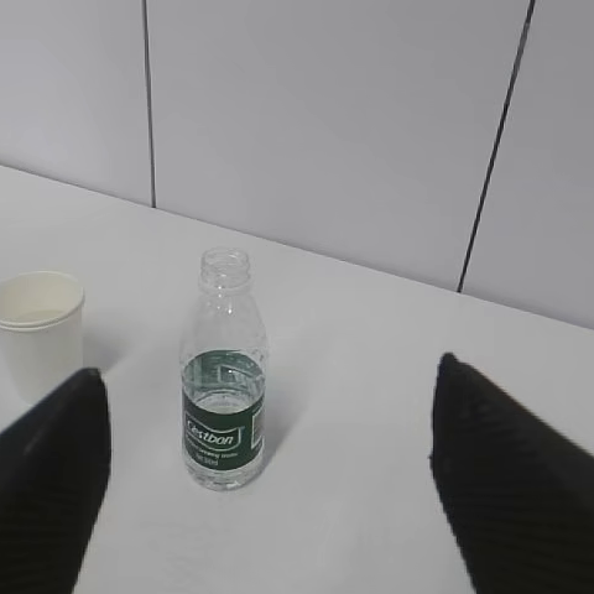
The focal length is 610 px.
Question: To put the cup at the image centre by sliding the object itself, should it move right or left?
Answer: right

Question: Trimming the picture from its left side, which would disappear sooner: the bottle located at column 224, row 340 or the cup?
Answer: the cup

